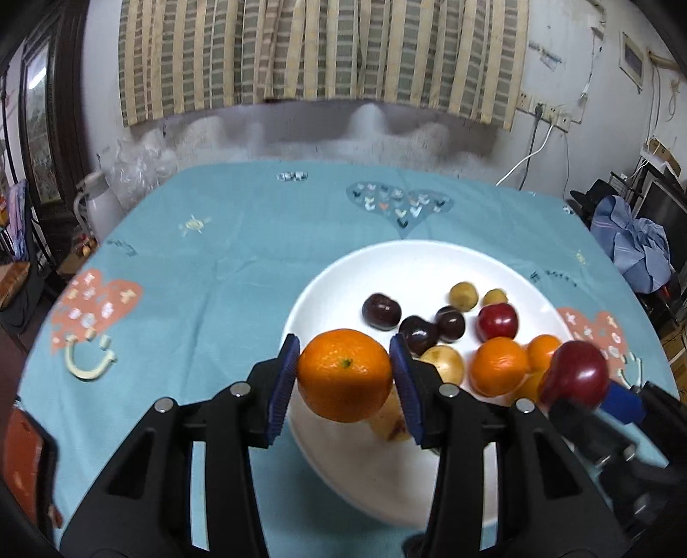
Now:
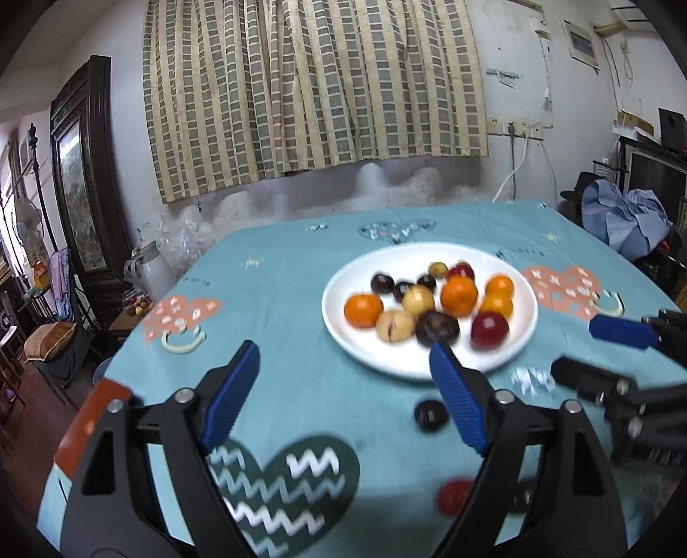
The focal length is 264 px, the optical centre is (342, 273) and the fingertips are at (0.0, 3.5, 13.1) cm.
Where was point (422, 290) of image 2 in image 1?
[451, 354]
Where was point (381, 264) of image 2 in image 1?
[382, 268]
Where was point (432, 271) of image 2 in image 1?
[457, 298]
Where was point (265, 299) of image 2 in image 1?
[200, 295]
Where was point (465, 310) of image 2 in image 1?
[505, 393]
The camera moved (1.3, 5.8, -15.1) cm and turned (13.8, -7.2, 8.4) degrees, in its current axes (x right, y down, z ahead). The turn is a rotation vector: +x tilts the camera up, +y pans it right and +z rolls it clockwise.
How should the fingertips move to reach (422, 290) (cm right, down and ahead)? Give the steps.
Match in image 1: (451, 354)
Lens distortion: small
With the camera's turn undone = (451, 354) rotated by (-13.8, 7.2, -8.4) degrees = (525, 416)
Disparity in y = 416 - 290 = 126 px
Pixels from centre = 416 - 273 = 143 px
Depth = (focal length × move down - pixels from centre × move ahead) / disparity = (264 × 5.8 - 143 × (-15.1)) / 126 = (1531.2 - (-2159.3)) / 126 = 3690.5 / 126 = 29.3 cm
Right of the camera ≈ 9.1 cm
Down from the camera ≈ 2.0 cm
Offset = (right, down, depth) - fingertips = (9.1, 2.0, 29.3) - (0.0, 3.5, 13.1) = (9.1, -1.5, 16.2) cm
If I closed now, would that point be between the fingertips? no
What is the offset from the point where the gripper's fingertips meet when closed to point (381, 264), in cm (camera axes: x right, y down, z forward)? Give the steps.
Match in image 1: (382, 268)
Lens distortion: small
With the camera's turn undone = (382, 268) rotated by (-13.8, 7.2, -8.4) degrees = (422, 324)
Disparity in y = 324 - 264 = 60 px
Pixels from centre = 324 - 273 = 51 px
Depth = (focal length × move down - pixels from centre × move ahead) / disparity = (264 × 5.8 - 51 × (-15.1)) / 60 = (1531.2 - (-770.1)) / 60 = 2301.3 / 60 = 38.4 cm
Right of the camera = (x - centre x) × depth / focal length = (381 - 342) × 38.4 / 264 = 5.7 cm
Down from the camera = (y - centre y) × depth / focal length = (264 - 273) × 38.4 / 264 = -1.3 cm
Offset = (right, down, depth) - fingertips = (5.7, -1.3, 38.4) - (0.0, 3.5, 13.1) = (5.7, -4.8, 25.3) cm
If I closed now, would that point be between the fingertips? no
